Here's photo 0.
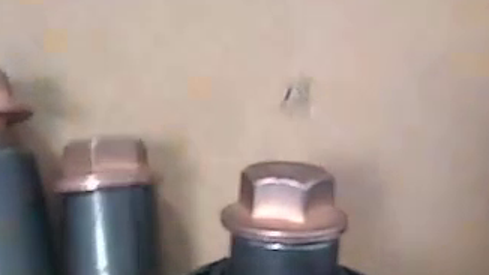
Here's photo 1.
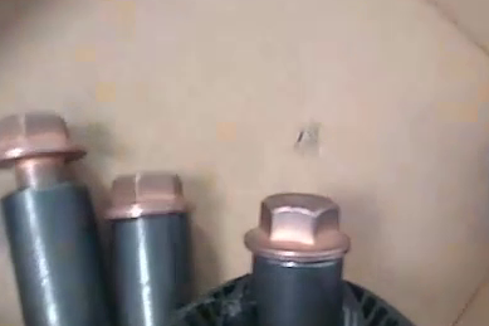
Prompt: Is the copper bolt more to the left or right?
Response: Left

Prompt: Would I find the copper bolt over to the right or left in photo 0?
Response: Left

